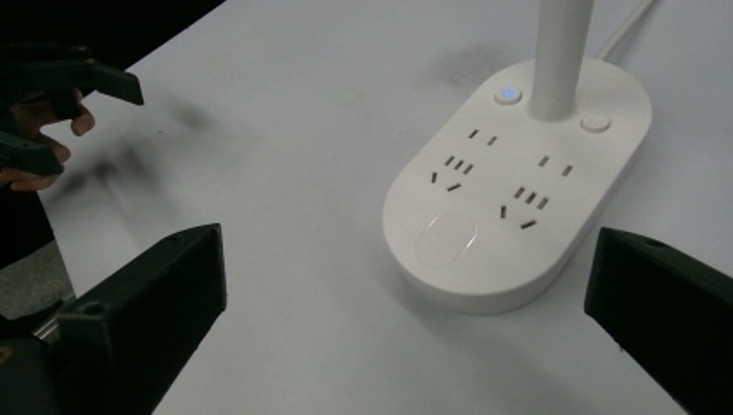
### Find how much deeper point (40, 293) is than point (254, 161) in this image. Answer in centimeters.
about 89 cm

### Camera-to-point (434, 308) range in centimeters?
about 20 cm

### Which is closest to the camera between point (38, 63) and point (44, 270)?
point (38, 63)

